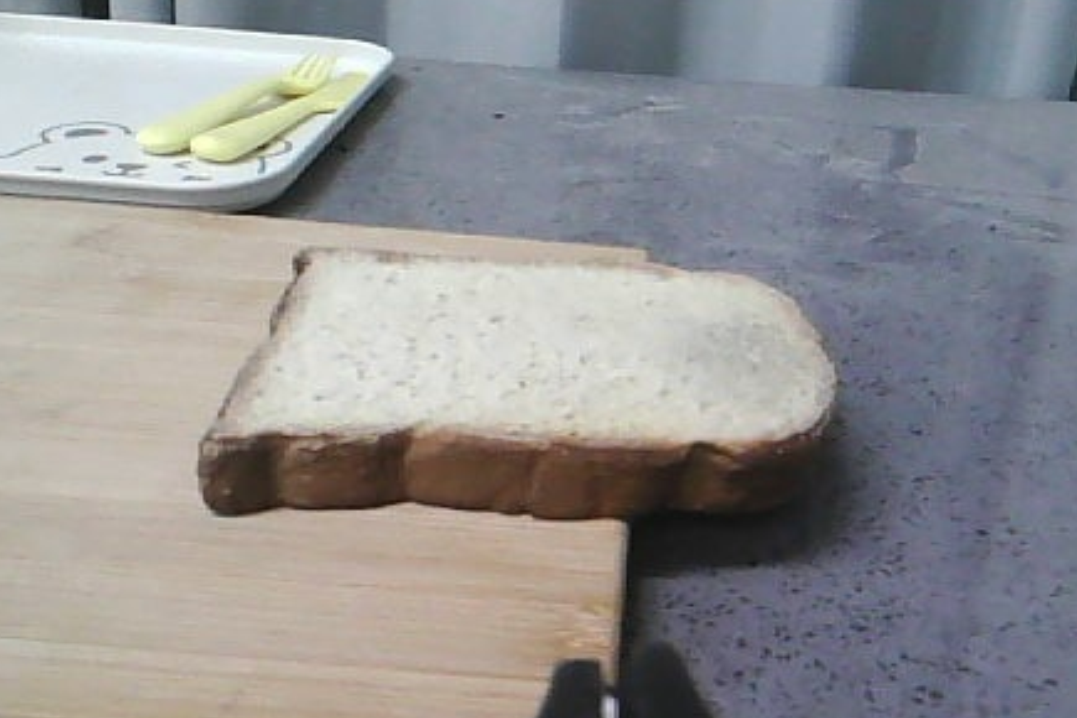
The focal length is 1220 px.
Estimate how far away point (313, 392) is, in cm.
26.4
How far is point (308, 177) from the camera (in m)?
0.502
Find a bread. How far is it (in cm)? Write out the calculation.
Location: (545, 389)
Endpoints: (237, 382), (833, 386)
Span in the image = √((833 - 237)² + (386 - 382)²) = 596 px
Real span ≈ 13.4 cm
Distance from the camera = focal length · real span / span in the image = 1220 · 13.4 / 596 = 27.4 cm
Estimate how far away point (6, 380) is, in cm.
29.6
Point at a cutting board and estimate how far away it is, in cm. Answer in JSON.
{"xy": [45, 620], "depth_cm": 21.8}
